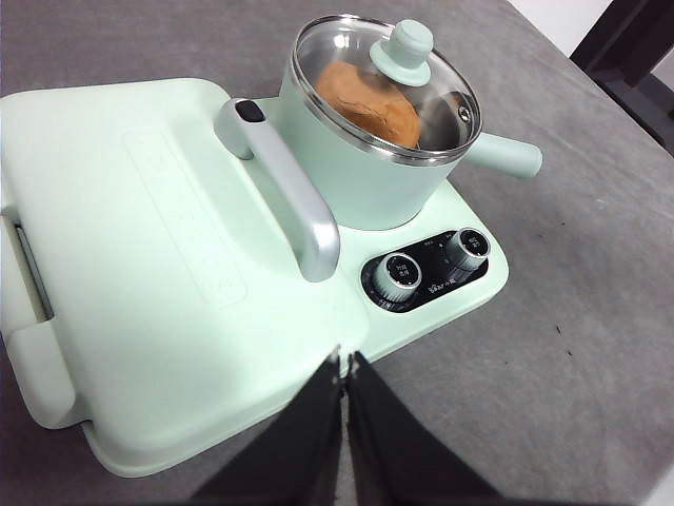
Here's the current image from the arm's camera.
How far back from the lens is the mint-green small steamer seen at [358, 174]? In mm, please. 341 millimetres
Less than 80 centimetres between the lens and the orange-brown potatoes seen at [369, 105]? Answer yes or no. Yes
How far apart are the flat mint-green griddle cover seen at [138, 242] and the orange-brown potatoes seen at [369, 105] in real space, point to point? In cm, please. 19.2 centimetres
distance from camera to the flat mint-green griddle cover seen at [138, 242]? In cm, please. 28.5 centimetres
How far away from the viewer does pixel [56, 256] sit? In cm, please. 26.5 centimetres
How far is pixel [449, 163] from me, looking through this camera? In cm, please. 35.4 centimetres
